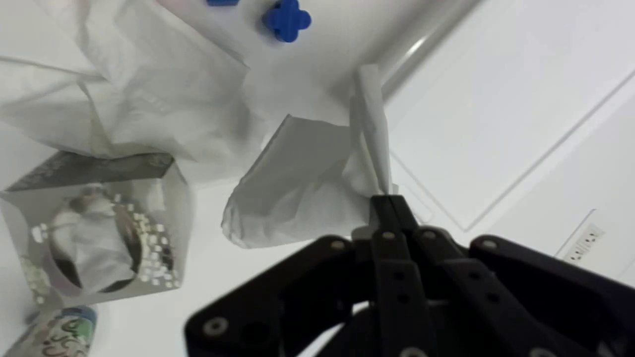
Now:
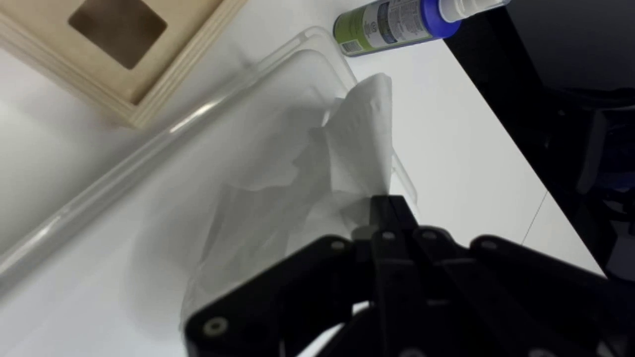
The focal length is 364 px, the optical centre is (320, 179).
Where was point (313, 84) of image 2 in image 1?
out of view
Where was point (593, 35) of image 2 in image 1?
out of view
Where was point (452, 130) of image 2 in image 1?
out of view
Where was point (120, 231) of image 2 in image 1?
[468, 36]
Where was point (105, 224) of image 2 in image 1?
[461, 30]
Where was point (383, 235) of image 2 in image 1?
on the gripper
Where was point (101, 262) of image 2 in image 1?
[456, 57]
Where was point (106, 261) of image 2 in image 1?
[459, 57]
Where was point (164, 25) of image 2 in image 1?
out of view
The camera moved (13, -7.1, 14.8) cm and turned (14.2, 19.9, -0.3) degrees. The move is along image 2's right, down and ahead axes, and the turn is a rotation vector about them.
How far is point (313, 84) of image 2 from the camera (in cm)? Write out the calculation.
Match in image 1: out of view, so can't triangulate
Estimated depth ≈ 28.2 cm
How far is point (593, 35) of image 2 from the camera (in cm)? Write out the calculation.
Match in image 1: out of view, so can't triangulate
Estimated depth ≈ 143.5 cm
